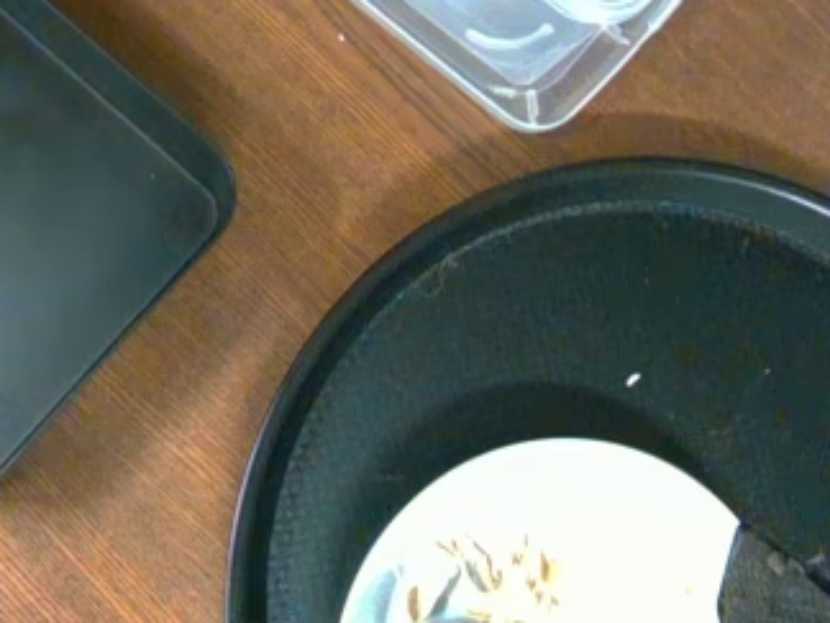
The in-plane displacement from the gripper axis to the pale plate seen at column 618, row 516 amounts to 12 cm to the right and 17 cm down.
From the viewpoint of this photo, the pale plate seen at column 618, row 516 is 35 cm away.
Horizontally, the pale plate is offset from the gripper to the right.
